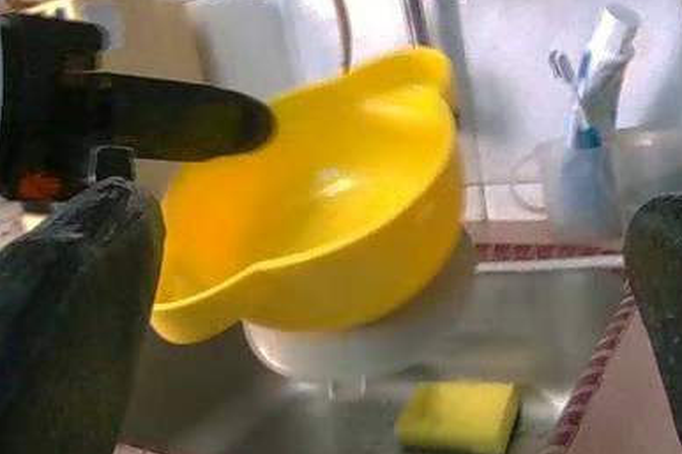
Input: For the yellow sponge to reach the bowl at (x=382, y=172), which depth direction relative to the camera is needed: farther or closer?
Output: closer
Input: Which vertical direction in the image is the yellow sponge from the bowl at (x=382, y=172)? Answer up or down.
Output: down
